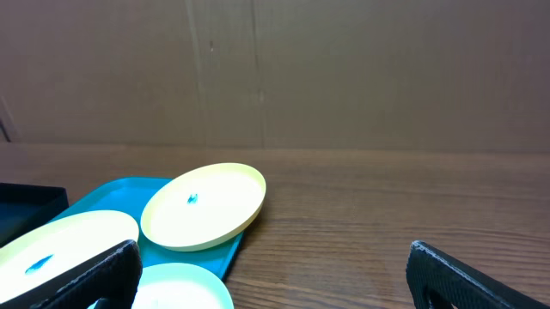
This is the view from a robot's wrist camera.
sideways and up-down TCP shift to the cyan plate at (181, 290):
10cm left; 18cm down
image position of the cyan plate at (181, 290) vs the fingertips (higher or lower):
lower
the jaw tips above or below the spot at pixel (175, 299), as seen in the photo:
above
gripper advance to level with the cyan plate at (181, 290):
13cm
